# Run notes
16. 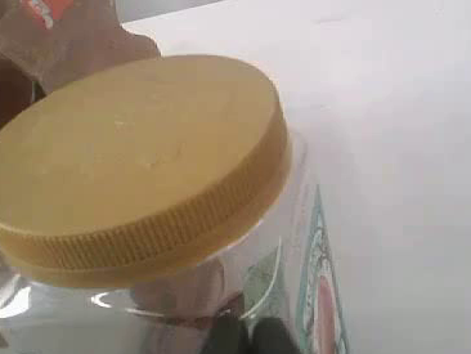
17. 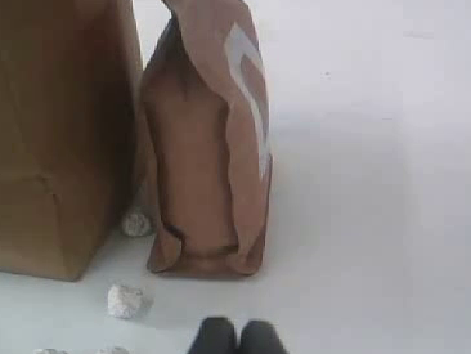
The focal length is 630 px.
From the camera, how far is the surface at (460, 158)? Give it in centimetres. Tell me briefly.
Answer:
Roughly 45.6cm from the viewpoint.
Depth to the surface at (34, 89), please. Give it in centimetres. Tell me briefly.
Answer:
30.6cm.
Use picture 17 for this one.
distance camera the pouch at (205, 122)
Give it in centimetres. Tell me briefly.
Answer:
Looks like 29.9cm.
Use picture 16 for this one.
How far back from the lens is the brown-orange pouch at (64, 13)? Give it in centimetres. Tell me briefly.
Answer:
27.1cm from the camera.
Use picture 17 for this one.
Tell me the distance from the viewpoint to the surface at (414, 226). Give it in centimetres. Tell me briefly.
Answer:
Estimated at 39.8cm.
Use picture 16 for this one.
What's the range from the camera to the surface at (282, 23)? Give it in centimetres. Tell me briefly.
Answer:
Its depth is about 69.0cm.
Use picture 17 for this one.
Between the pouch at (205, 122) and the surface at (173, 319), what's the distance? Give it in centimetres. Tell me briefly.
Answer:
I'd say 11.8cm.
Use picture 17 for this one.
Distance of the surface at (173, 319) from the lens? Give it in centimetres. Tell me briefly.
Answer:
34.9cm from the camera.
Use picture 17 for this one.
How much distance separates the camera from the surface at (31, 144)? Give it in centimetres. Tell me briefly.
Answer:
31.8cm or so.
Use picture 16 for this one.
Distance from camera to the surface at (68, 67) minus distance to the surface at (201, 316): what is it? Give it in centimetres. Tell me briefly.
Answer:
9.9cm behind.
